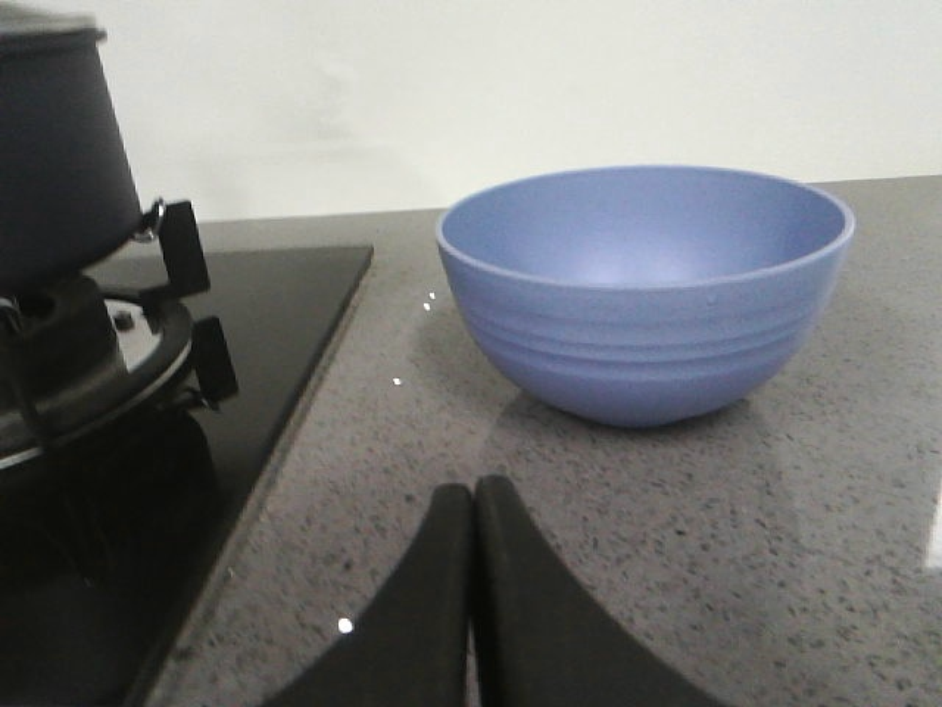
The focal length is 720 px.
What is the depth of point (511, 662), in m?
0.067
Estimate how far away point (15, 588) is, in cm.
21.4
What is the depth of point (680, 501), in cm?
23.4
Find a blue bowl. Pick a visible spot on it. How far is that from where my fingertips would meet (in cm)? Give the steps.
Where the fingertips would meet: pixel (480, 533), depth ~ 11.7 cm
Blue bowl: pixel (648, 287), depth ~ 20.5 cm
Ahead = object depth - fingertip depth = 20.5 - 11.7 = 8.8 cm
Right of the fingertips ~ 4.8 cm
Down from the fingertips ~ -4.6 cm
Total distance = sqrt(ahead**2 + right**2 + down**2) = sqrt(8.8**2 + 4.8**2 + (-4.6)**2) = 11.0 cm
